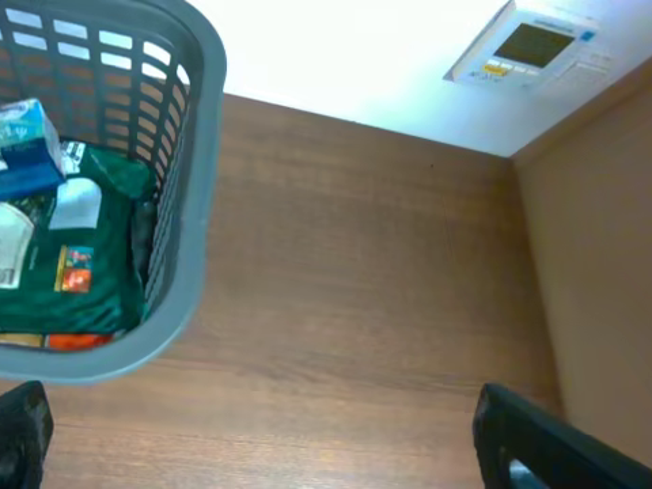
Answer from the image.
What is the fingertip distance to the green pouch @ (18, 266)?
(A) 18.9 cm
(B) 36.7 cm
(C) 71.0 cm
B
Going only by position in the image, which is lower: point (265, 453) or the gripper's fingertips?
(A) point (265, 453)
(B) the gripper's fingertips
A
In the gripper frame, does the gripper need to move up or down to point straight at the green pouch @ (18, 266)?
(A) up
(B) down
B
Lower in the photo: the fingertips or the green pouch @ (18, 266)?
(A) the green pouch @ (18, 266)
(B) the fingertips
B
